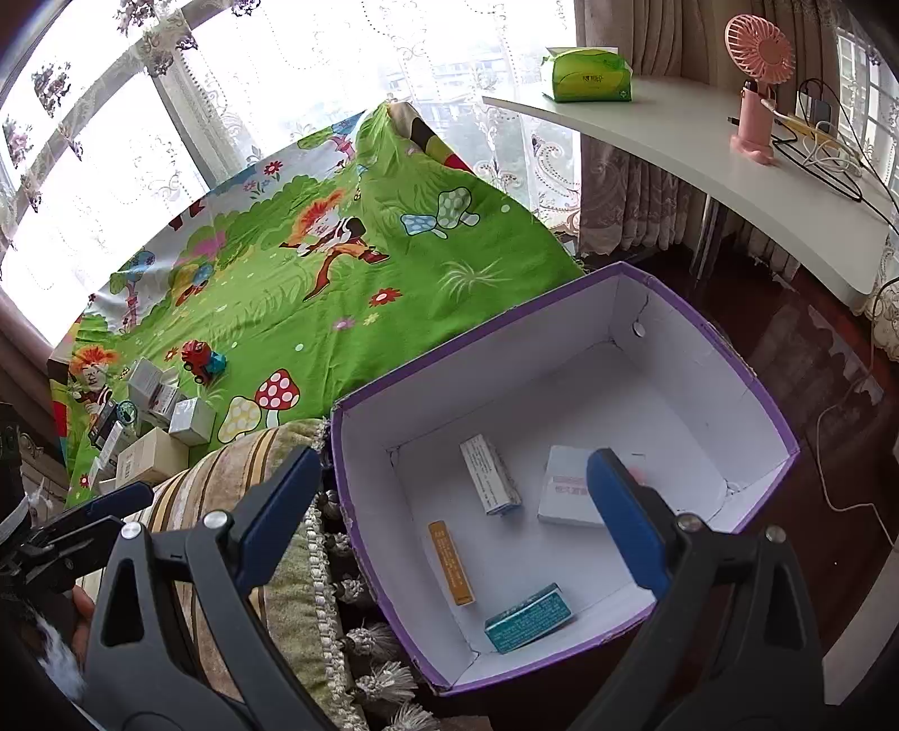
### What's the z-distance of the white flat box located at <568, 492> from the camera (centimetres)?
26.0

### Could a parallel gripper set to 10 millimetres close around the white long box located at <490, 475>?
No.

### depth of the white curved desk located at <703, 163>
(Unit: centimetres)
23.8

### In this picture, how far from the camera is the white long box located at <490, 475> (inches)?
11.1

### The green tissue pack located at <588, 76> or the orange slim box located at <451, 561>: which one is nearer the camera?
orange slim box

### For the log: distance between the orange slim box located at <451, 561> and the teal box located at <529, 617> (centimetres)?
8.7

